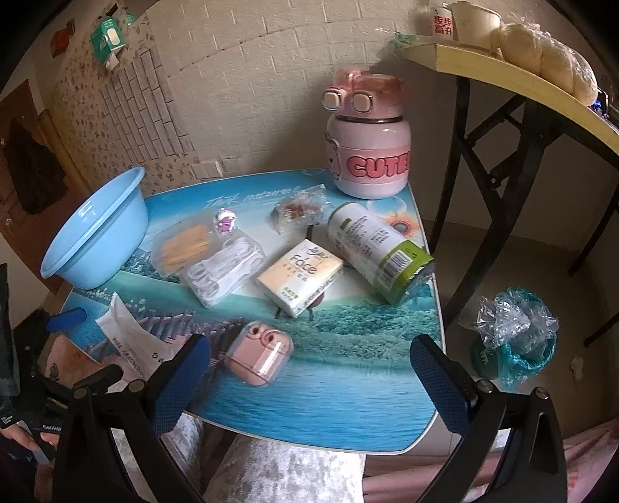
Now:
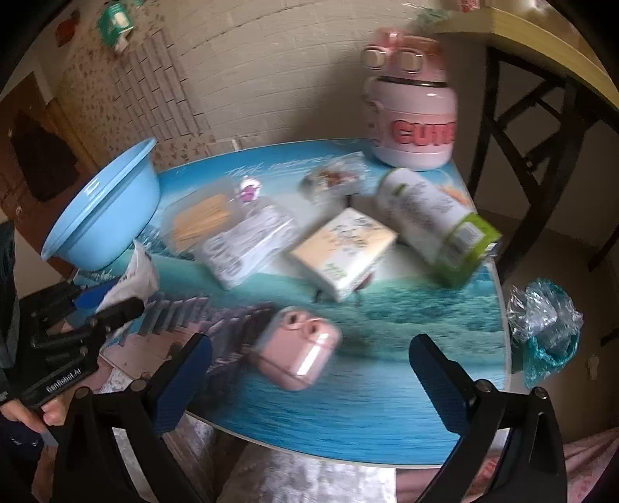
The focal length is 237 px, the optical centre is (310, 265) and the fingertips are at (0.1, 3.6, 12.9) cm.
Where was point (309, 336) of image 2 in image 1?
[267, 343]
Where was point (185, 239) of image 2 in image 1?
[171, 264]
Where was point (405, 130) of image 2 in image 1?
[359, 165]
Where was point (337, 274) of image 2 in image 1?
[291, 296]
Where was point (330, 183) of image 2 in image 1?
[294, 216]
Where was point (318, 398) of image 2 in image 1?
[278, 393]
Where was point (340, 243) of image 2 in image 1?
[295, 270]
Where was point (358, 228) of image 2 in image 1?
[310, 258]
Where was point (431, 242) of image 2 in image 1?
[370, 267]
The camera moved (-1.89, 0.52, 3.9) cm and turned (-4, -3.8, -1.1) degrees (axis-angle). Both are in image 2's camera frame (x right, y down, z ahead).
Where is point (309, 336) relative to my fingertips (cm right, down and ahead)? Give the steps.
Match in image 1: (267, 343)
Lens distortion: small
With the camera's turn undone = (267, 343) rotated by (4, 3.8, 1.1) degrees = (282, 324)
Shift in x = 282 − 309 = -27 px
Pixels from centre = 282 − 310 = -28 px
Depth = (focal length × move right − pixels from centre × move ahead) ÷ shift = (237 × (-1.89) − (-28) × 3.9) ÷ (-27) = (-447.93 − (-109.2)) ÷ (-27) = -338.73 ÷ (-27) = 12.5 cm
Right of the camera = (x − centre x) × depth ÷ focal length = (309 − 310) × 12.5 ÷ 237 = -0.1 cm
Down from the camera = (y − centre y) × depth ÷ focal length = (336 − 265) × 12.5 ÷ 237 = 3.7 cm
Offset = (right, down, depth) − fingertips = (-0.1, 3.7, 12.5) − (0.1, 3.6, 12.9) = (-0.2, 0.1, -0.4) cm
Between the fingers? yes
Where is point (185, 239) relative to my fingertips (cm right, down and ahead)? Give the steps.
Match in image 1: (171, 264)
Lens distortion: too large to triangulate
Depth ≈ 21.9 cm
Right of the camera ≈ -12.9 cm
Down from the camera ≈ -2.7 cm
Offset = (right, down, depth) − fingertips = (-12.9, -2.7, 21.9) − (0.1, 3.6, 12.9) = (-13.0, -6.3, 9.0) cm
Between the fingers? no
